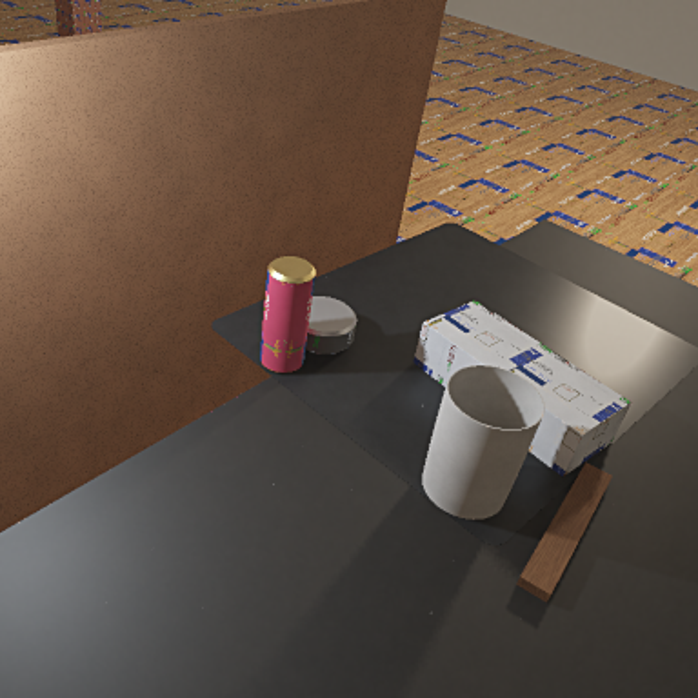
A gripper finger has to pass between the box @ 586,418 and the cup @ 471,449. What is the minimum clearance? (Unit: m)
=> 0.057 m
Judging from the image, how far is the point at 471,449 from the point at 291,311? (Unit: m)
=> 0.257 m
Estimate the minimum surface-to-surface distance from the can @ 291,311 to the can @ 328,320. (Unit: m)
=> 0.007 m
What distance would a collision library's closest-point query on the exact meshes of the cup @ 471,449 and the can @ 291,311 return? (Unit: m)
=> 0.193 m
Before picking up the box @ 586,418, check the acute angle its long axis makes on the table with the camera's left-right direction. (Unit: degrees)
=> 49 deg
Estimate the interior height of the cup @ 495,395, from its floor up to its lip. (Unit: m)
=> 0.122 m
